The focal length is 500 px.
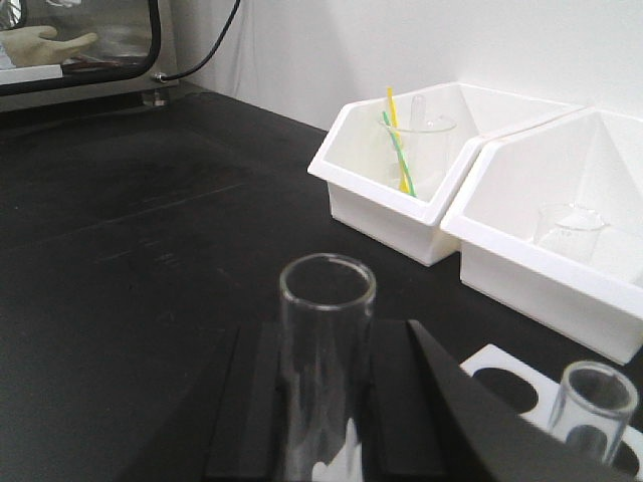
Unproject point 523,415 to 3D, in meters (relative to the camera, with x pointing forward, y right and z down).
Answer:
(0.313, 0.126, 0.119)

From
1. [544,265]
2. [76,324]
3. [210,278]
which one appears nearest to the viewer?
[544,265]

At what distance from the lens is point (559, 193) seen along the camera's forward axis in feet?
1.56

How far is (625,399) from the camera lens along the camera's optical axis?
169 mm

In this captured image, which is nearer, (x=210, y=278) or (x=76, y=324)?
(x=76, y=324)

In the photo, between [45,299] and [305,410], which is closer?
[305,410]

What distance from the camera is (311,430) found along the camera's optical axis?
0.10m

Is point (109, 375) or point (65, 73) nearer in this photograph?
point (109, 375)

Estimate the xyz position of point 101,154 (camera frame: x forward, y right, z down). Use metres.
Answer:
(0.725, -0.319, -0.104)

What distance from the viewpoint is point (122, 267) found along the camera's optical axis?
1.532ft

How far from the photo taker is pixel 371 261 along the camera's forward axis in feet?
1.53

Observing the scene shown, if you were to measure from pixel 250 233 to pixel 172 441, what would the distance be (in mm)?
458

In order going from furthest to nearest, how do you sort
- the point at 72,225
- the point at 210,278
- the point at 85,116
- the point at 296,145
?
the point at 85,116, the point at 296,145, the point at 72,225, the point at 210,278

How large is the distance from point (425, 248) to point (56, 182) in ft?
1.56

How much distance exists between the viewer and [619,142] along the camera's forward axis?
0.50 metres

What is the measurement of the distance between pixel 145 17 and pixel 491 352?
799 mm

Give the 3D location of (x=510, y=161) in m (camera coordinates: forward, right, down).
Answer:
(0.411, 0.156, -0.053)

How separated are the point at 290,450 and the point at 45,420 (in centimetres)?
27.3

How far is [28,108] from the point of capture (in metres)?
0.78

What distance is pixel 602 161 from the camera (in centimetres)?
50.3

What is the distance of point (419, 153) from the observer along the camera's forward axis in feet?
1.77

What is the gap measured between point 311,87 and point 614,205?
0.49 metres

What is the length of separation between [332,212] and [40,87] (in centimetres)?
54.9
